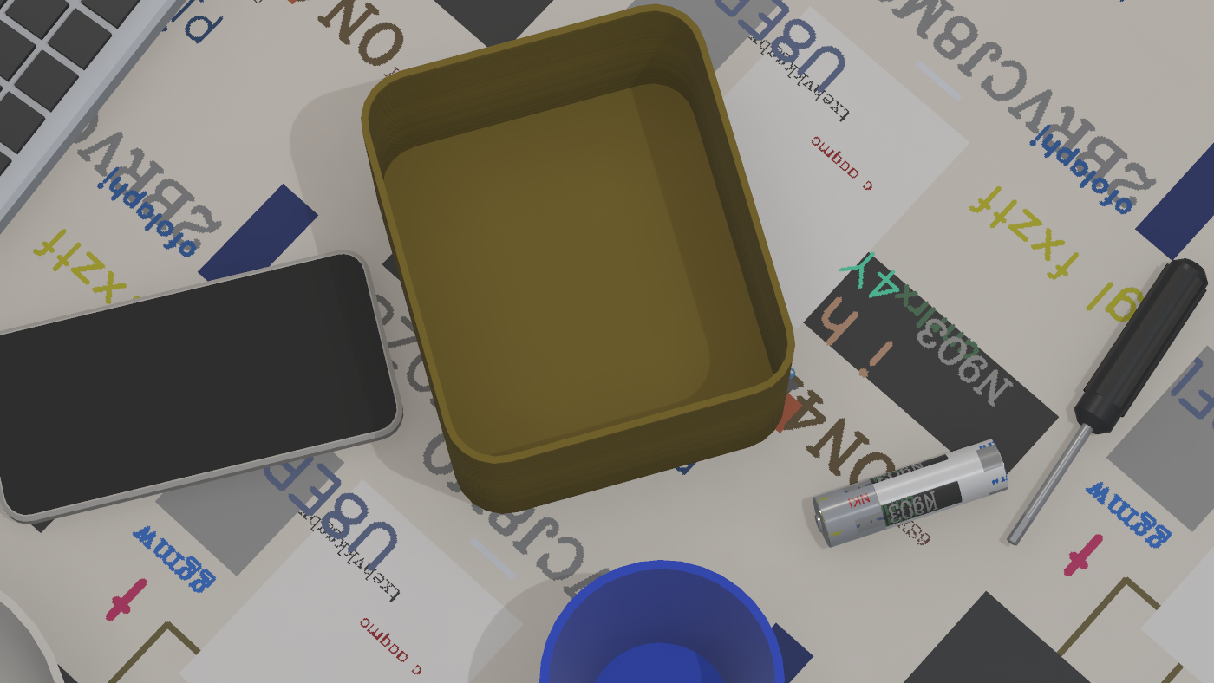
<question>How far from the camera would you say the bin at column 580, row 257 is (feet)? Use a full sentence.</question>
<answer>The camera sees the bin at column 580, row 257 at a depth of 4.5 feet.</answer>
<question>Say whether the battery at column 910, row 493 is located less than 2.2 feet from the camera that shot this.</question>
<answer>no</answer>
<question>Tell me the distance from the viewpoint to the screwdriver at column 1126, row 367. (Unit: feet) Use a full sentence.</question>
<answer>From the viewpoint of this photo, the screwdriver at column 1126, row 367 is 4.4 feet away.</answer>
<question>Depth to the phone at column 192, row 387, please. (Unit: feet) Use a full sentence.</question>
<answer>The distance from the camera to the phone at column 192, row 387 is 4.4 feet.</answer>
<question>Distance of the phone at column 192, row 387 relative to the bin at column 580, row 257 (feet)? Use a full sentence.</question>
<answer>Taking depth into account, the bin at column 580, row 257 and the phone at column 192, row 387 are 0.5 feet apart.</answer>
